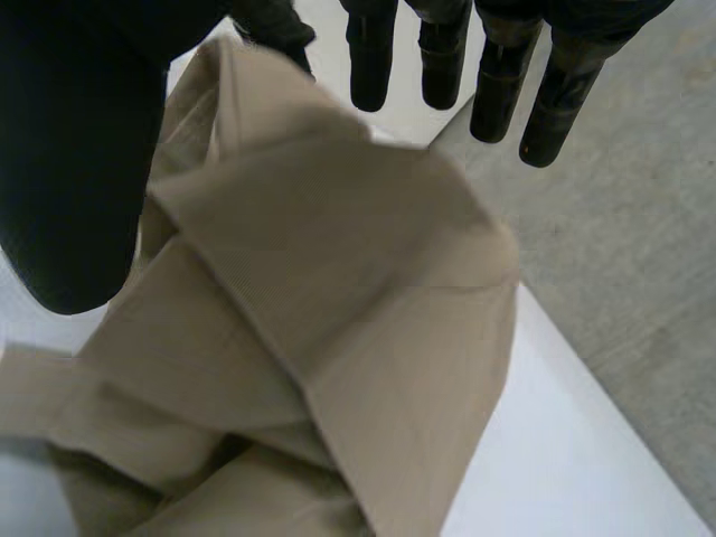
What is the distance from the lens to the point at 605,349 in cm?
67.6

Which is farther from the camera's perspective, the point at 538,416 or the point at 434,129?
the point at 434,129

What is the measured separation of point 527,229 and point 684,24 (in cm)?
39.2

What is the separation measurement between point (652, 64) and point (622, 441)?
58.8cm

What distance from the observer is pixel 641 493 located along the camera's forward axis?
19.13 inches

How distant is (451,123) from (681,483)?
29.84 inches

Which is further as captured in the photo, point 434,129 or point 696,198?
point 434,129

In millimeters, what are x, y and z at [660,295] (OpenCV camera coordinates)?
(448, 46, 639)

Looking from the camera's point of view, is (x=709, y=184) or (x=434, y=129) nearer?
(x=709, y=184)

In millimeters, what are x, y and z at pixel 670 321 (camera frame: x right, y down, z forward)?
(453, 81, 624)

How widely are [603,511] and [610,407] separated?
27.0cm

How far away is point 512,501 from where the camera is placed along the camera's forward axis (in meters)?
0.320

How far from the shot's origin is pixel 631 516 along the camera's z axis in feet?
1.414

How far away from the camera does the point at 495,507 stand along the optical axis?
0.989 ft

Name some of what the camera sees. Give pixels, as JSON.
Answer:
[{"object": "shorts", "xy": [336, 336]}]

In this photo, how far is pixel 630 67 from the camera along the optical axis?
2.397ft

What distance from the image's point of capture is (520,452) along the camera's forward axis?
0.373 meters

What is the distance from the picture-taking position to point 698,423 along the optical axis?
58.1 cm
